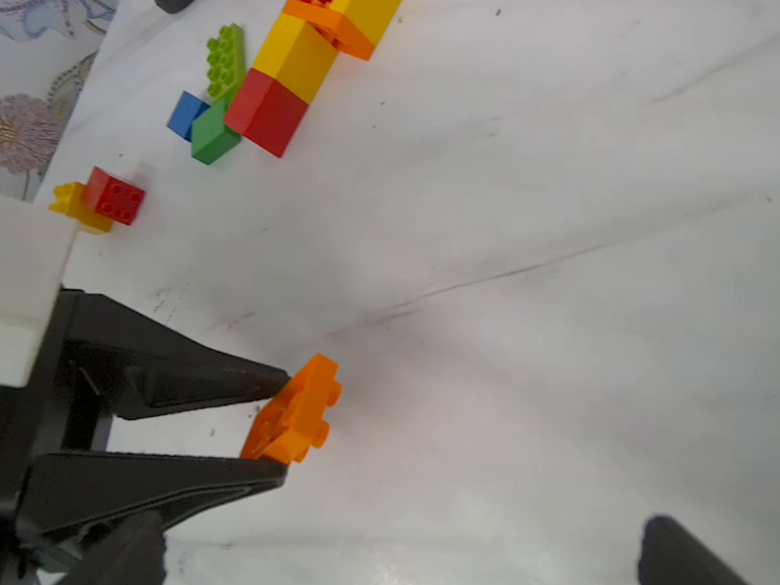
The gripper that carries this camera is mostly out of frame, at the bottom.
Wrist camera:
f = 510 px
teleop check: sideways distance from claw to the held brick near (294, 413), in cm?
3.7 centimeters to the left

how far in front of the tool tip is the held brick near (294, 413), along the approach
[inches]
2.8 inches

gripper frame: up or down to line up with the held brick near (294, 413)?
down

